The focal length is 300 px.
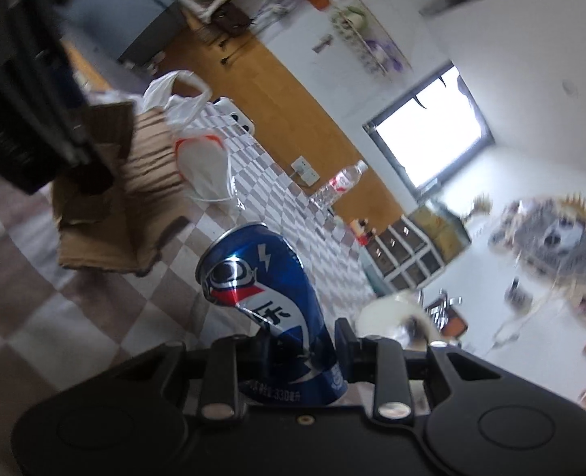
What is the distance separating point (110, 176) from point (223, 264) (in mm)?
85

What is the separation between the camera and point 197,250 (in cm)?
23.4

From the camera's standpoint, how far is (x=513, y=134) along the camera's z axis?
1.45m

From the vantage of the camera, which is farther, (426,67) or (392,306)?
(426,67)

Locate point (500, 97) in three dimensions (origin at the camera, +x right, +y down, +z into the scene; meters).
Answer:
(1.187, -0.841, 1.310)

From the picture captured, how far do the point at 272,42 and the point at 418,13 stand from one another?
35.17 inches

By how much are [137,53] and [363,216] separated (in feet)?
5.15

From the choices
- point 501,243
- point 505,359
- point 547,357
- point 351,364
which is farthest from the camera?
point 501,243

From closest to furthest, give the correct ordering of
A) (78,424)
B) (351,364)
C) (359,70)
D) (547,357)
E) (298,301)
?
(78,424) < (351,364) < (298,301) < (547,357) < (359,70)

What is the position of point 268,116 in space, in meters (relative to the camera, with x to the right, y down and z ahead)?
(-0.134, -0.655, 1.538)

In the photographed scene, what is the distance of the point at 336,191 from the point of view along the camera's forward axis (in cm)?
87.6

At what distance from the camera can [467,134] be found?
1.76 m

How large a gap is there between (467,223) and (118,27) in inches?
76.94

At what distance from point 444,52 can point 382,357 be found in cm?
201.6

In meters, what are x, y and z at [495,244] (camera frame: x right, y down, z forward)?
(0.965, 0.019, 1.215)

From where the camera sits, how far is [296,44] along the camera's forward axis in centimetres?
139.1

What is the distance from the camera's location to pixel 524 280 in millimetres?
968

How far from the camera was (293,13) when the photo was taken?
1.31 metres

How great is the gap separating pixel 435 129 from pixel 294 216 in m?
1.57

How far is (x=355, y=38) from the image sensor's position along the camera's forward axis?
136.4 centimetres

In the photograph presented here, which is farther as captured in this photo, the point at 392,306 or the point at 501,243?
the point at 501,243

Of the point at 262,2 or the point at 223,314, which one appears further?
the point at 262,2

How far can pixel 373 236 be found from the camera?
1639 mm
